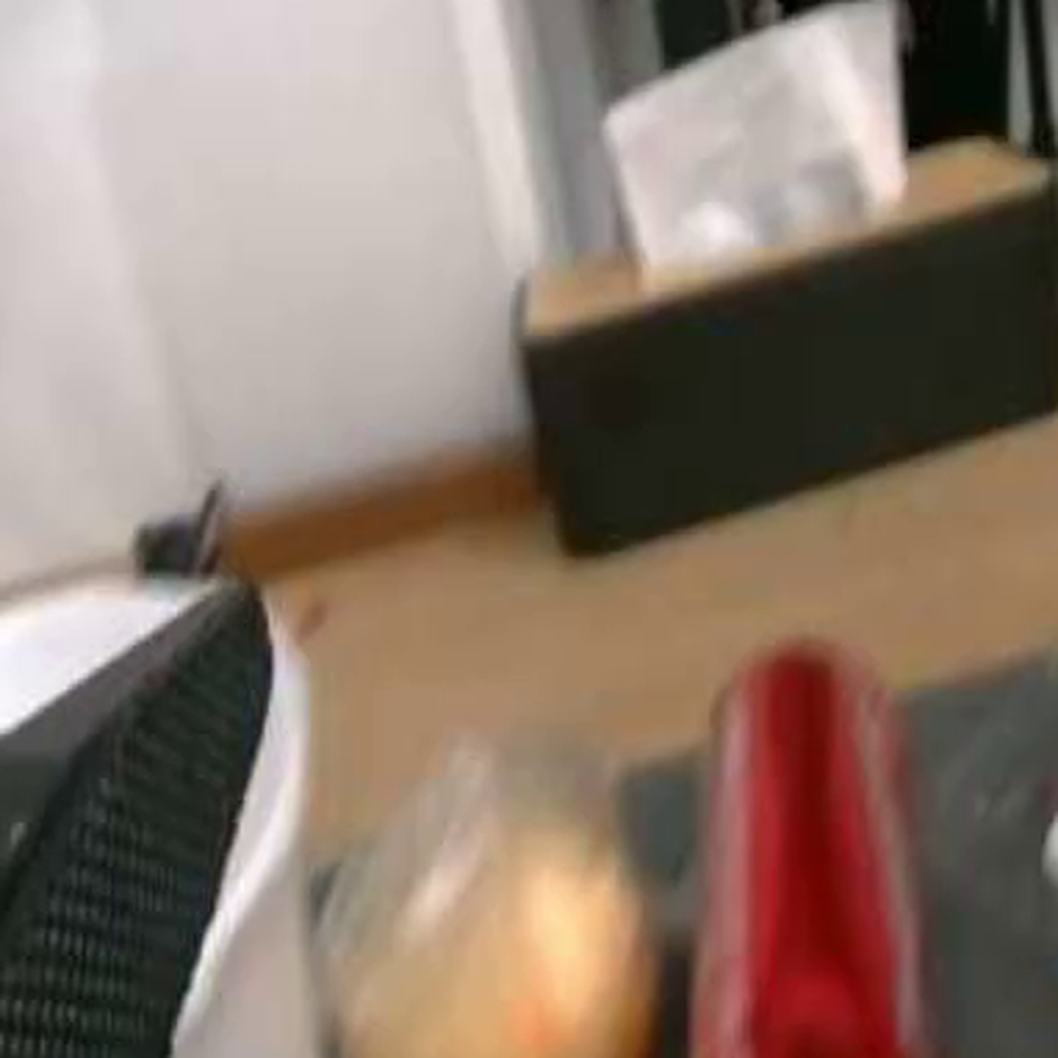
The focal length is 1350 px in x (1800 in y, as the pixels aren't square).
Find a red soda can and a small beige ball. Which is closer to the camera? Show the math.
Red soda can: pixel (810, 945), depth ≈ 26.6 cm
Small beige ball: pixel (488, 970), depth ≈ 30.3 cm
Compare the depths: 26.6 < 30.3
Answer: red soda can
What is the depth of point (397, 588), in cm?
57.8
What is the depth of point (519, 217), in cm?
60.8
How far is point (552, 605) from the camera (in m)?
0.534
